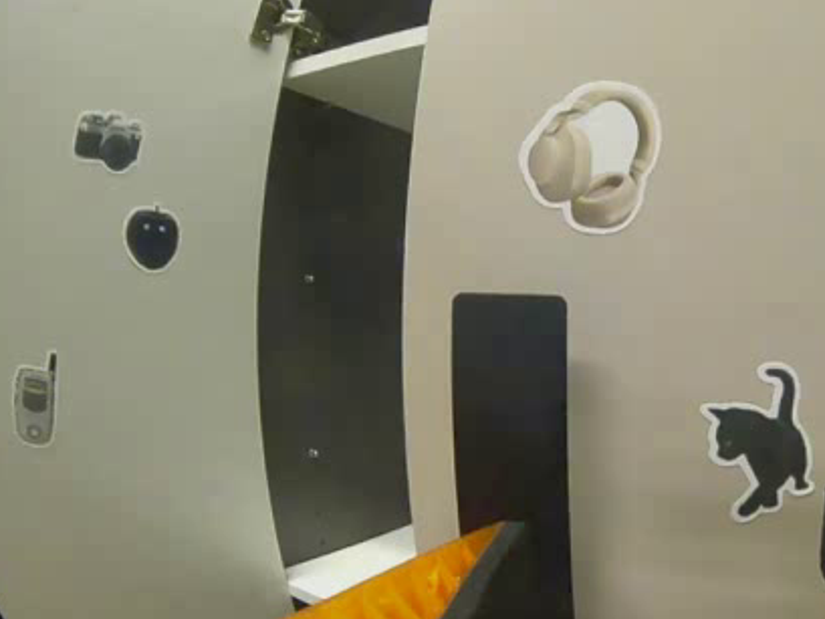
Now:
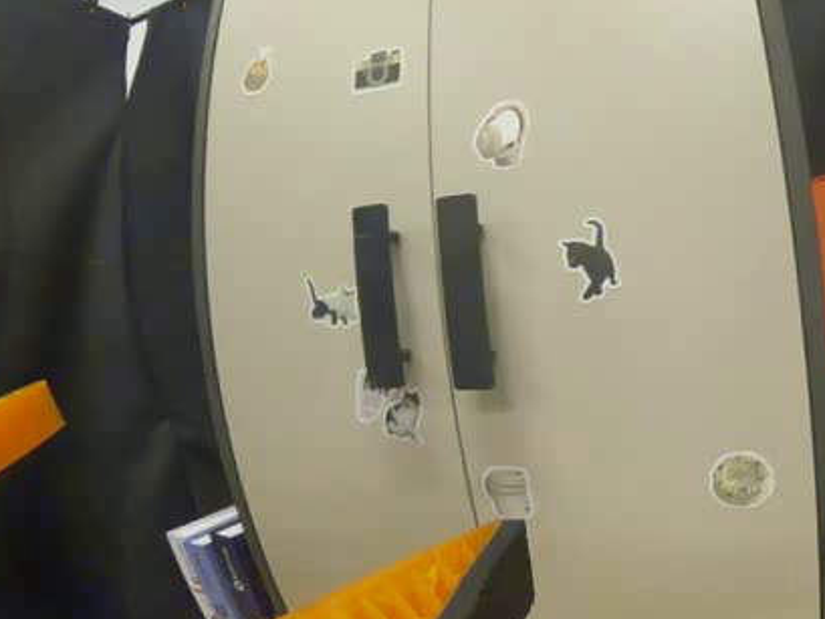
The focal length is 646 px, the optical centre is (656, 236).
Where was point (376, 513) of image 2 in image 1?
out of view
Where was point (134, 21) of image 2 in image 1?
out of view
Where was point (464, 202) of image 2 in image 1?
[551, 307]
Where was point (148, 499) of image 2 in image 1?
hidden
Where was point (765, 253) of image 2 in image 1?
out of view
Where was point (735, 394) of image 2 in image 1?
out of view
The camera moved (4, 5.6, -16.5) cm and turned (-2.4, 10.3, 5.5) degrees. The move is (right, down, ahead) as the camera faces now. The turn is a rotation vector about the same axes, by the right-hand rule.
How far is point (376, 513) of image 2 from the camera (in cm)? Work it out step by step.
In image 1: out of view, so can't triangulate
Depth ≈ 44.9 cm
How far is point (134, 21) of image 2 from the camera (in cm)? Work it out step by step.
In image 1: out of view, so can't triangulate
Depth ≈ 98.1 cm
